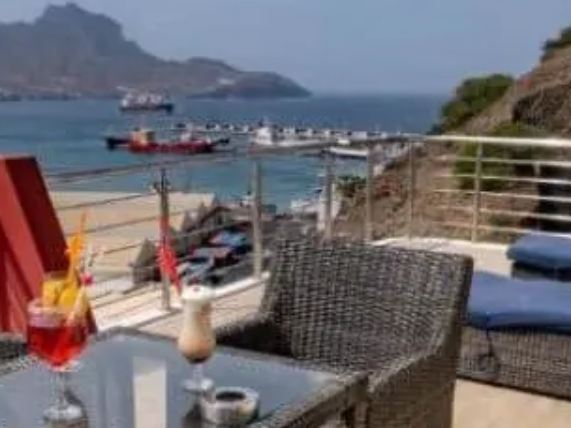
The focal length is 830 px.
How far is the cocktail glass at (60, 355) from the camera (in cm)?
165.8
